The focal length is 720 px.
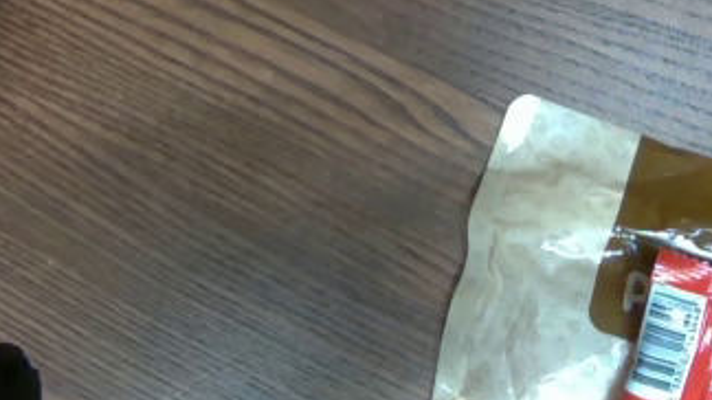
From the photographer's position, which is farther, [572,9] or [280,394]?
[280,394]

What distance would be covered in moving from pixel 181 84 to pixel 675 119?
6.55 inches

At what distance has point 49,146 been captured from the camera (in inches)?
10.07

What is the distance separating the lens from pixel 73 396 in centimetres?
26.9

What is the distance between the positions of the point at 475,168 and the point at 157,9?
0.12 m

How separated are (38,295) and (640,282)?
0.679ft

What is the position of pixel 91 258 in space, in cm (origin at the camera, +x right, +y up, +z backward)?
(-9.3, -2.0, -26.0)

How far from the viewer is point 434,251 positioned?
0.799 feet

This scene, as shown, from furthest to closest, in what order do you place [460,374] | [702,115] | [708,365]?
1. [460,374]
2. [702,115]
3. [708,365]

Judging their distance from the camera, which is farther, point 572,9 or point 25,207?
point 25,207

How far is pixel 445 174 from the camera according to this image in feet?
0.78

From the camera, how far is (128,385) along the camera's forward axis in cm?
26.6

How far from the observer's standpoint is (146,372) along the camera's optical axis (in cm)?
26.4

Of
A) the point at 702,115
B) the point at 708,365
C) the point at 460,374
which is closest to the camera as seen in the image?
the point at 708,365

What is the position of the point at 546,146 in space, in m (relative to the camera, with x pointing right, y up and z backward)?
(0.063, 0.018, -0.232)

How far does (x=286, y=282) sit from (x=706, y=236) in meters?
0.14

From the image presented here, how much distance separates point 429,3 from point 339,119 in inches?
1.93

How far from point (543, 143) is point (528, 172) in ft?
0.04

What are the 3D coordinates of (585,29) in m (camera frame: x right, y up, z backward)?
(0.075, 0.056, -0.226)

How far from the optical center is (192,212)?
0.25 meters

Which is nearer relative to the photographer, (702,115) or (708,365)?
(708,365)

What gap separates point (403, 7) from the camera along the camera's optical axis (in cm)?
23.2

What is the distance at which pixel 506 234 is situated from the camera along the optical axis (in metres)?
0.24
